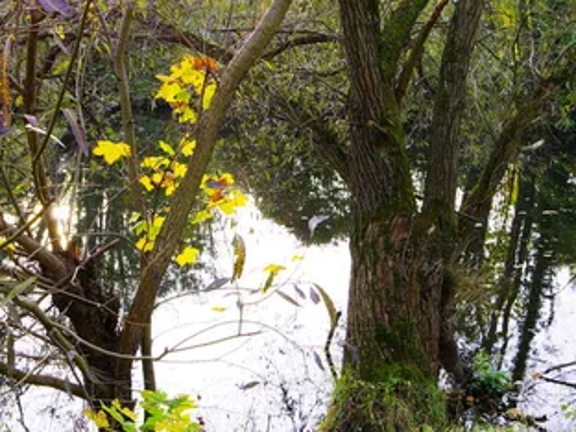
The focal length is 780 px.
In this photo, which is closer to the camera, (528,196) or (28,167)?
(28,167)

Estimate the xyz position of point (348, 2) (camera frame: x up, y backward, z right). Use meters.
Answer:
(1.39, -5.02, 0.39)

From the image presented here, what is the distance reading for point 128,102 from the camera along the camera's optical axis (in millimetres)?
2973

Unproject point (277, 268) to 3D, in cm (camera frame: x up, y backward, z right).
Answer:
(-16, -237, -3)

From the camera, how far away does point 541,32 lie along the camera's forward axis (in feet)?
27.0

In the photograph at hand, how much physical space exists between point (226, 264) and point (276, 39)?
5089 millimetres

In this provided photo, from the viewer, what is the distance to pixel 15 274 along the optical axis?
258 centimetres

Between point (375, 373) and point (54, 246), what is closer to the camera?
point (54, 246)

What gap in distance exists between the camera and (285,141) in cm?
838

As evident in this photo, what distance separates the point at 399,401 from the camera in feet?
18.2

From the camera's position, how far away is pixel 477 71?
8233 millimetres

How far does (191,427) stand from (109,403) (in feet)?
2.74

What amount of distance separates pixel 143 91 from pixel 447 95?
660cm

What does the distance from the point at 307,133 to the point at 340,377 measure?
6.29 feet

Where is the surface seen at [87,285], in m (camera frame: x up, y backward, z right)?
(-0.30, -3.44, -0.87)

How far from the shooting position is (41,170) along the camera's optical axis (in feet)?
9.10

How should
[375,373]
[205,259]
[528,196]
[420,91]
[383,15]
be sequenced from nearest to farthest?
[375,373], [383,15], [420,91], [205,259], [528,196]

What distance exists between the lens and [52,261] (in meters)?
3.08

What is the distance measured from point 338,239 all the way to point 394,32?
280 inches

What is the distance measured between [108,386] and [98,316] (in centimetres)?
30

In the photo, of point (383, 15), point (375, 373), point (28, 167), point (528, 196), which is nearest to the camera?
point (28, 167)

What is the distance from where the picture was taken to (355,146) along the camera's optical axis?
5.57 m
